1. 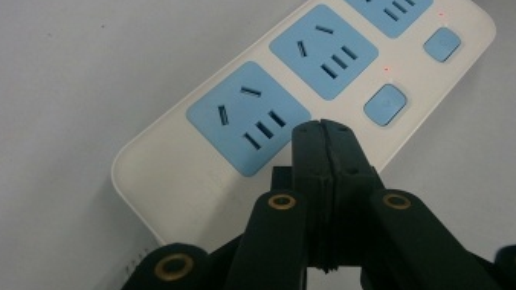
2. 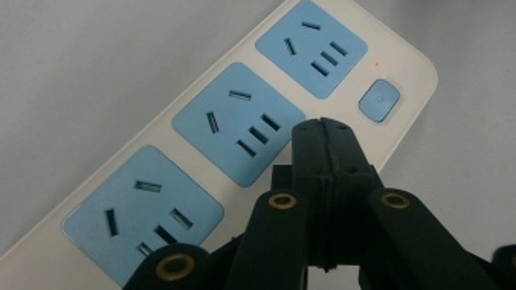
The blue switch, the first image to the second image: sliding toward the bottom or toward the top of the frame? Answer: toward the bottom
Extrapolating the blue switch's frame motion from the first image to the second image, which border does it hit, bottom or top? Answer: bottom
